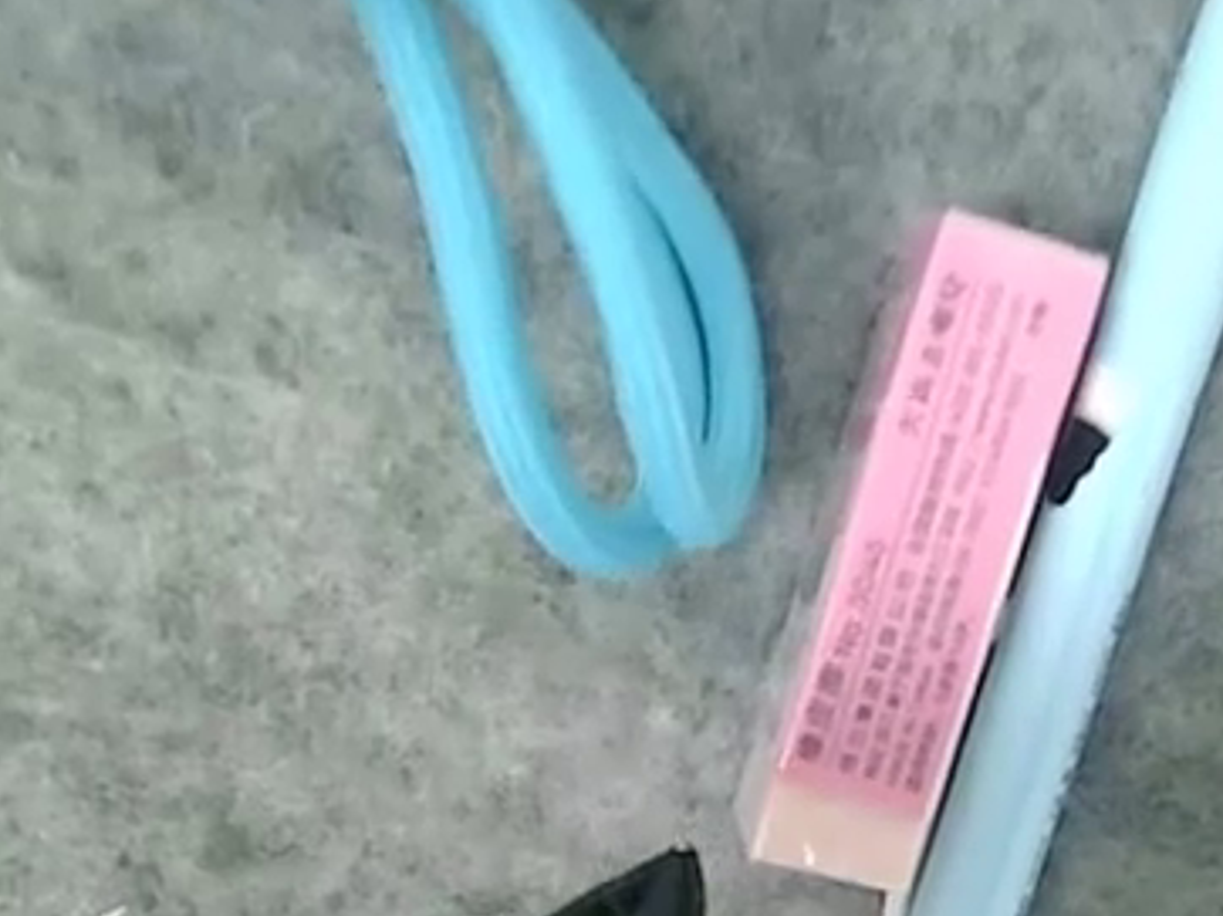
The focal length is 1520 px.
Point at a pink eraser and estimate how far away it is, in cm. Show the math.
Location: (974, 376)
Edges: (814, 871), (1019, 230)
Span in pixels = sqrt((1019 - 814)^2 + (871 - 230)^2) = 673 px
True span ≈ 5.9 cm
Distance from the camera = focal length * true span / span in pixels = 1520 * 5.9 / 673 = 13.3 cm
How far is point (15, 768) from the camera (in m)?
0.145
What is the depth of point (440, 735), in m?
0.148
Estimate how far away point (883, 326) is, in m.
0.141
